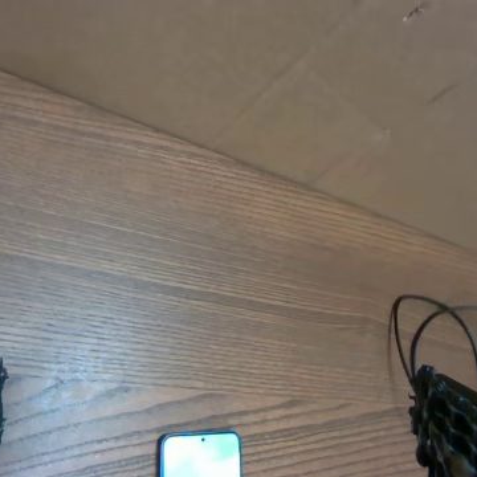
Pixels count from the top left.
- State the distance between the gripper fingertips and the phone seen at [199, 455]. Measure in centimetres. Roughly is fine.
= 29
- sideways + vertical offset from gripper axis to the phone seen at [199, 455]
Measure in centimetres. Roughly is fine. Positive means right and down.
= -1, 24
